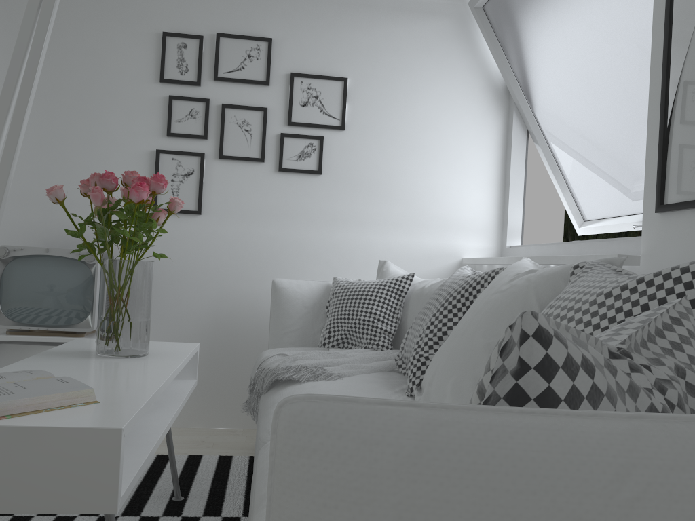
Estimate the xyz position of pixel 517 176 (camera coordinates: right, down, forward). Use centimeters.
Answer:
(88, -44, 313)

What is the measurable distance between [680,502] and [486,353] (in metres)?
1.16

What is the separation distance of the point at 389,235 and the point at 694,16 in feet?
5.78

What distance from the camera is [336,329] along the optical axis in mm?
2581

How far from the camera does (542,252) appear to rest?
2.69m

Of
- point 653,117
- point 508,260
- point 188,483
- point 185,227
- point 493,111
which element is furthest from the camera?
point 493,111

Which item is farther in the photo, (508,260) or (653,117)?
(508,260)

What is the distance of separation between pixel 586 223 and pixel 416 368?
1642 millimetres

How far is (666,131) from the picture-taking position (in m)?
1.65

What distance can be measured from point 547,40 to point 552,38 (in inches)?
1.5

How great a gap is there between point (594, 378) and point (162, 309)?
2.77 metres

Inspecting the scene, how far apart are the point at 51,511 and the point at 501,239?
100 inches

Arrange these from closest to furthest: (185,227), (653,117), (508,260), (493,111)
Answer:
1. (653,117)
2. (508,260)
3. (185,227)
4. (493,111)

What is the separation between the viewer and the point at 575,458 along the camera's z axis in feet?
0.98

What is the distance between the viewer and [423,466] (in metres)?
0.30

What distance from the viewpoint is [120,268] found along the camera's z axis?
6.15ft

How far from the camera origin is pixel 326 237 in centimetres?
307

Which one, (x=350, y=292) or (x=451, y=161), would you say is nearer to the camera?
(x=350, y=292)

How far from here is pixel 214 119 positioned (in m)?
3.00

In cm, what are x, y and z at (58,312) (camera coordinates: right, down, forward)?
(-122, 22, 255)

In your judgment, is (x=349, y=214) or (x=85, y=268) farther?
(x=349, y=214)

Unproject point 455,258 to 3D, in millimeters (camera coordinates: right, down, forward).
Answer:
(563, -9, 3149)

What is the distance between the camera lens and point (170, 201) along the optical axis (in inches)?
80.6
